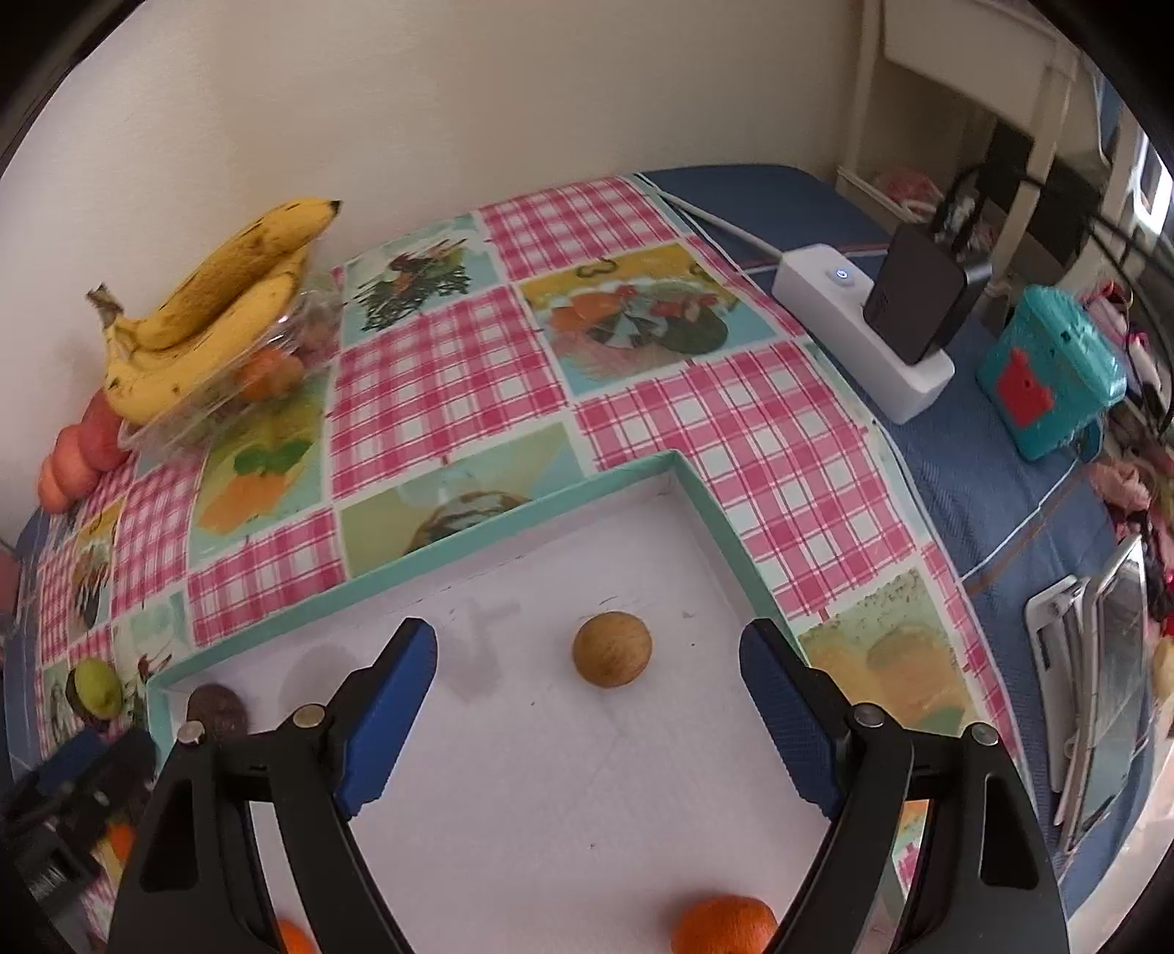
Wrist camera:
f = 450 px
To make space for a caption beside the brown fruit at (611, 651), away from the white power strip at (857, 329), should the image be padded on the right or left edge? left
In the picture, if the brown fruit at (611, 651) slid a little to the left, would the sideways gap between the brown fruit at (611, 651) and the white power strip at (857, 329) widen? yes
If the photo were rotated 90 degrees clockwise, which would be further right: the white power strip at (857, 329) or the brown fruit at (611, 651)? the white power strip
Trimming the picture strip by strip from its bottom, does the brown fruit at (611, 651) survive longer than the white power strip at (857, 329)? no
